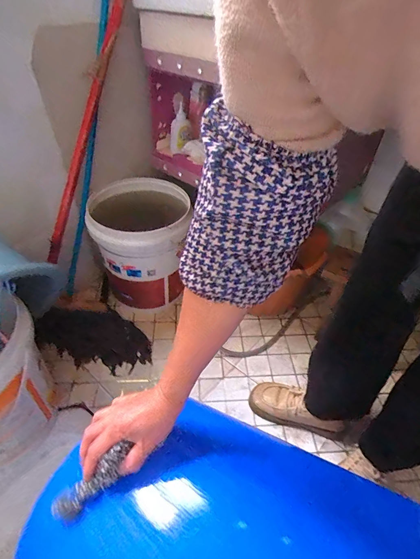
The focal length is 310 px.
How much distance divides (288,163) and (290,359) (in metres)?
0.828

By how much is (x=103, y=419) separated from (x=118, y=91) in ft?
3.033

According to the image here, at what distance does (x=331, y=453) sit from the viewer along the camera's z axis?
76.8 cm

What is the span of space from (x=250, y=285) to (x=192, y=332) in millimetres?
108

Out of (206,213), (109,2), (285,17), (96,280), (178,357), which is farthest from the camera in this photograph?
(96,280)

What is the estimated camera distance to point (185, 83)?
3.287 feet

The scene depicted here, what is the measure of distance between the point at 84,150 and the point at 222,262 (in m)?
0.754

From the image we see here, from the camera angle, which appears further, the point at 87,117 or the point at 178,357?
the point at 87,117

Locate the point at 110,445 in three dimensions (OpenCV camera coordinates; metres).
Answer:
(-0.119, 0.200, 0.376)

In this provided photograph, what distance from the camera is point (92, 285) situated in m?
1.067

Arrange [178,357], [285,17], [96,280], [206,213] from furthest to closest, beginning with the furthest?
[96,280], [178,357], [206,213], [285,17]

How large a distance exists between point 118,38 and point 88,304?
0.792m

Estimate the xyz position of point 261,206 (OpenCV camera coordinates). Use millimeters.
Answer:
(40, -57, 243)

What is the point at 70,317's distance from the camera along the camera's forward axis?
1.021m

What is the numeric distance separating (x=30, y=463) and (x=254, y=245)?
0.905 metres

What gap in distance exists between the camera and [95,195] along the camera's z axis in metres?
0.969

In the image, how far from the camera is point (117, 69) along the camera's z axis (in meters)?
0.895

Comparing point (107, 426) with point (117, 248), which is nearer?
point (107, 426)

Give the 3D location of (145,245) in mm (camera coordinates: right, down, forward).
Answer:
(-176, -93, 856)

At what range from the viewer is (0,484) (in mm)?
775

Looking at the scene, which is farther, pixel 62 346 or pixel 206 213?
pixel 62 346

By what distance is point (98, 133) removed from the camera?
2.918ft

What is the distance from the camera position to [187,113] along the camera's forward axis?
3.293ft
